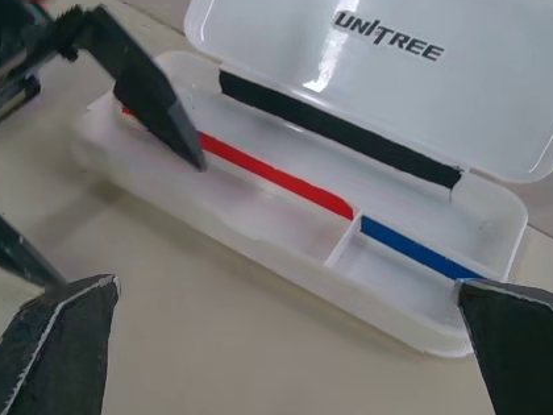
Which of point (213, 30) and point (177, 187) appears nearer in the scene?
point (177, 187)

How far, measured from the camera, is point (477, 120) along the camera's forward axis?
248 mm

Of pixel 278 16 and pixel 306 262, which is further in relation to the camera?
pixel 278 16

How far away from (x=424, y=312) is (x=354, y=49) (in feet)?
0.44

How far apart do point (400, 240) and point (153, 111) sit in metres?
0.12

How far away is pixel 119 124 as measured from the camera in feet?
0.84

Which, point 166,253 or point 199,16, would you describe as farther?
point 199,16

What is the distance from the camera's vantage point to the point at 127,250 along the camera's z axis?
0.21m

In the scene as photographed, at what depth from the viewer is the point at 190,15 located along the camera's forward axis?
291 mm

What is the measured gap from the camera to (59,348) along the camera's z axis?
0.07 metres

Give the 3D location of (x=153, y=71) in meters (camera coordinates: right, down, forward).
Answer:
(-0.052, -0.057, 0.221)

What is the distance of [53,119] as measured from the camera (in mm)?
262

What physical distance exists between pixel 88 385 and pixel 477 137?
0.22 meters

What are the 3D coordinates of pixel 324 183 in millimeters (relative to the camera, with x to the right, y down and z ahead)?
(23, -11, 253)

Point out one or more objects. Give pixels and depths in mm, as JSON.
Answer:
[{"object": "thin red pen", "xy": [275, 177], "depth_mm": 248}, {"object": "blue pen", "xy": [414, 256], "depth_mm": 230}]

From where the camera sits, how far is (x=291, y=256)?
206 mm

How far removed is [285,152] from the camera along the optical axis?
0.27 meters

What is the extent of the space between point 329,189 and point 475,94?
0.08m
